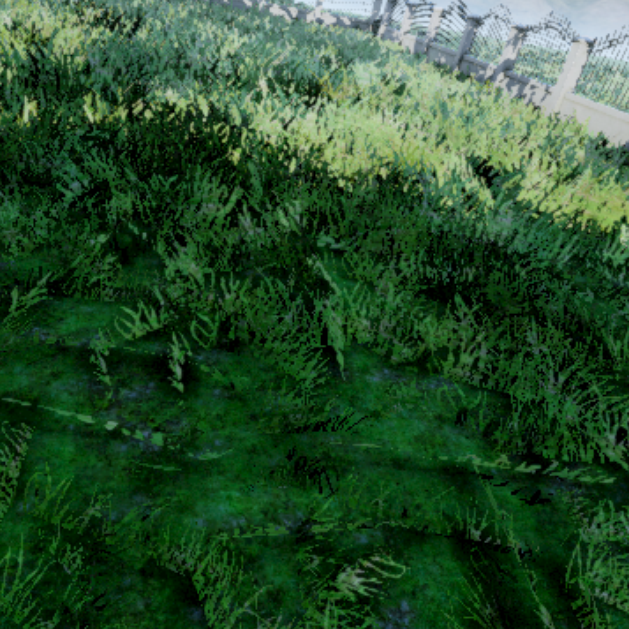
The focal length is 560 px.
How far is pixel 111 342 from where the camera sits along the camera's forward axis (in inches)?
151

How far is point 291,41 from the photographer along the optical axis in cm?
1921

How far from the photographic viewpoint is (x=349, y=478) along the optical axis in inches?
130

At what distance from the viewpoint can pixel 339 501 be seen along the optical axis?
331cm

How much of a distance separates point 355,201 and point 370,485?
11.4 ft

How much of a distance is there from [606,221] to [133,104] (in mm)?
7198

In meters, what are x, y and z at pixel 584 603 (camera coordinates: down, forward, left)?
(1.35, 3.27, -1.25)

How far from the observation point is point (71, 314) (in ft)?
13.0

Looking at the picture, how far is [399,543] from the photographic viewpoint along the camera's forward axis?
3222mm

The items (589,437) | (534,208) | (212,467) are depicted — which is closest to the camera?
(212,467)

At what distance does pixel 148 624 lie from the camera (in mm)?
2498

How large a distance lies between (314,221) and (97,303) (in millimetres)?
2827

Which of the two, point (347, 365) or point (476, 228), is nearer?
point (347, 365)

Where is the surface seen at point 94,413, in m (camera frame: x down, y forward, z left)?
(0.57, 3.30, 1.31)

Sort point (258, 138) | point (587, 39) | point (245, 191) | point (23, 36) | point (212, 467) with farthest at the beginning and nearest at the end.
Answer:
point (587, 39)
point (23, 36)
point (258, 138)
point (245, 191)
point (212, 467)

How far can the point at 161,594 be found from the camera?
8.57 feet

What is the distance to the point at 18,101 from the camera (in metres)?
7.52

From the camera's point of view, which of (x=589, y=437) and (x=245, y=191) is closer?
(x=589, y=437)

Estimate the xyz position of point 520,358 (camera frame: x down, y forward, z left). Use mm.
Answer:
(279, 4727, -1510)

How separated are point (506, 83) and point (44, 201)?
646 inches

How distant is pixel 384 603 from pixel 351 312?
2.47 metres

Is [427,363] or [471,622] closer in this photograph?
[471,622]

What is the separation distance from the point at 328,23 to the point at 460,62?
12.5 metres
